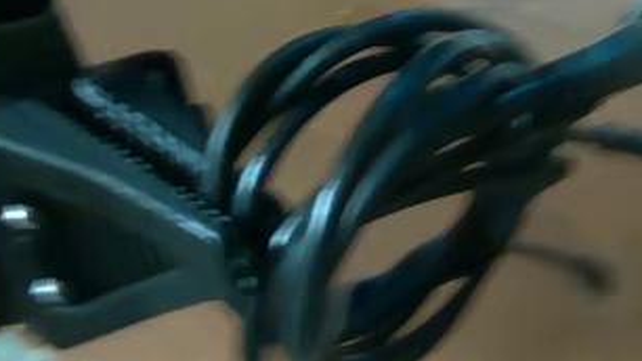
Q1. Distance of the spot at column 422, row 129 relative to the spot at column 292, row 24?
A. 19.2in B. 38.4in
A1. B.

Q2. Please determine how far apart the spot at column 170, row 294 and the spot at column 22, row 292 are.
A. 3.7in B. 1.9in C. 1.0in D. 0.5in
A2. B.

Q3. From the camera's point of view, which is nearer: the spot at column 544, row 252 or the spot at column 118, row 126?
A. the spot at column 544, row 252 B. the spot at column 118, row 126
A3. B.

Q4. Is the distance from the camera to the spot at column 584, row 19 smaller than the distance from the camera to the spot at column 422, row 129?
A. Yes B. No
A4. B.

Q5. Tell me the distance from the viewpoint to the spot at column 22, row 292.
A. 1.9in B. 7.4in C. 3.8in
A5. B.

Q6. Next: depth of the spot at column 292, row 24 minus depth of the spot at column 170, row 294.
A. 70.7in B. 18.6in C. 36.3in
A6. C.

